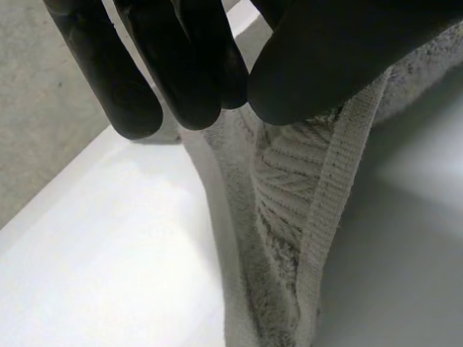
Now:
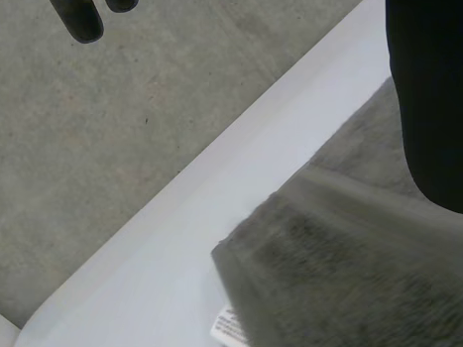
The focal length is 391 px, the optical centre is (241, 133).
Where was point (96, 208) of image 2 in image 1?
[11, 174]
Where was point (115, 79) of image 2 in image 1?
[23, 42]
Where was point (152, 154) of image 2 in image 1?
[67, 118]
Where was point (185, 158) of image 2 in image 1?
[103, 121]
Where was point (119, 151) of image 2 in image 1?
[32, 116]
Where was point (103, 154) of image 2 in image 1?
[15, 119]
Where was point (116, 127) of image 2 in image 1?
[27, 91]
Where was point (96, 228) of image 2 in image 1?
[12, 194]
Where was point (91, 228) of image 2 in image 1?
[7, 194]
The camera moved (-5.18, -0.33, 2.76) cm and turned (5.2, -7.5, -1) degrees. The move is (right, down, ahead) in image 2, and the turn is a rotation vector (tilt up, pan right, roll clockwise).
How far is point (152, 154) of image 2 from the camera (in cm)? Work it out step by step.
In image 1: (67, 118)
Lens distortion: small
Without the rotation = (67, 118) rotated by (-5.2, 7.5, 1) degrees = (125, 151)
Shift in x = 125 - 152 = -27 px
Pixels from centre = 125 - 241 = -116 px
Depth = (focal length * move right - pixels from centre * move ahead) / shift = (391 * (-5.18) - (-116) * 2.76) / (-27) = (-2025.38 - (-320.16)) / (-27) = -1705.22 / (-27) = 63.2 cm
